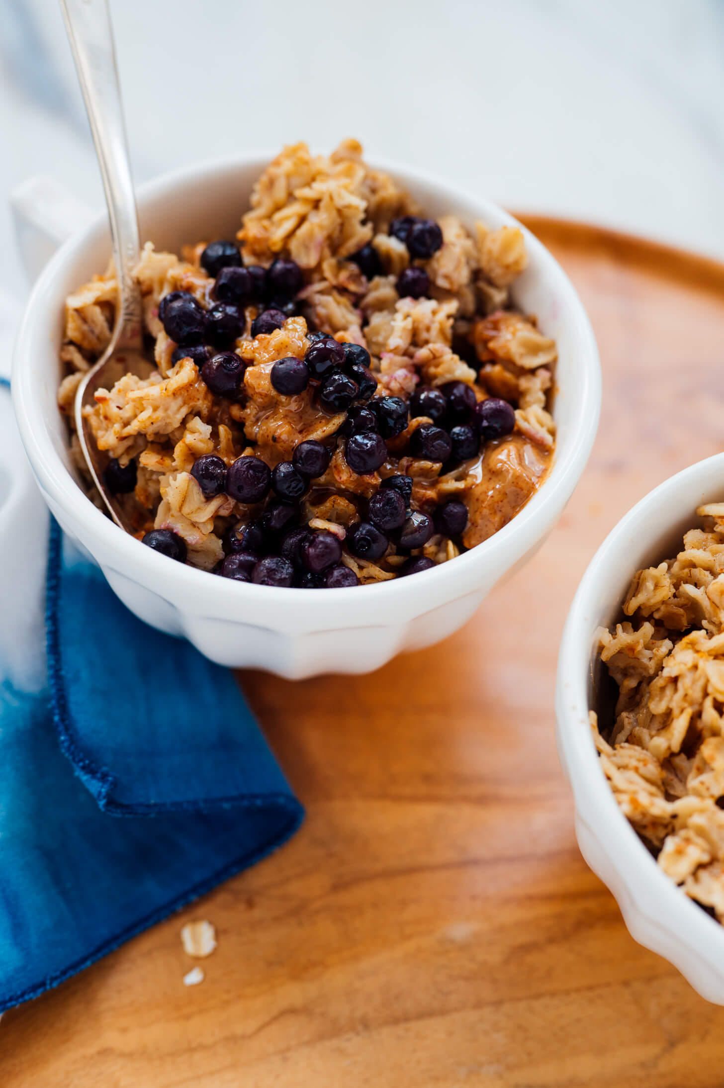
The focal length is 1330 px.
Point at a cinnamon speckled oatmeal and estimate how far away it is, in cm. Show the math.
Location: (324, 384)
Edge pixels: (67, 414), (555, 349)
Size in the image = sqrt((555 - 67)**2 + (414 - 349)**2) = 492 px
Real size ~ 10.2 cm
Depth = focal length * real size / size in the image = 1330 * 10.2 / 492 = 27.6 cm
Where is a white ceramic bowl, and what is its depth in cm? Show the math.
Location: (269, 608)
Edge pixels: (16, 365), (539, 543)
Size in the image = sqrt((539 - 16)**2 + (543 - 365)**2) = 552 px
Real size ~ 11.2 cm
Depth = focal length * real size / size in the image = 1330 * 11.2 / 552 = 27.0 cm
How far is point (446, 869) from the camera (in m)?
0.29
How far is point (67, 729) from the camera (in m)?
0.28
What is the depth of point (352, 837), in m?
0.29
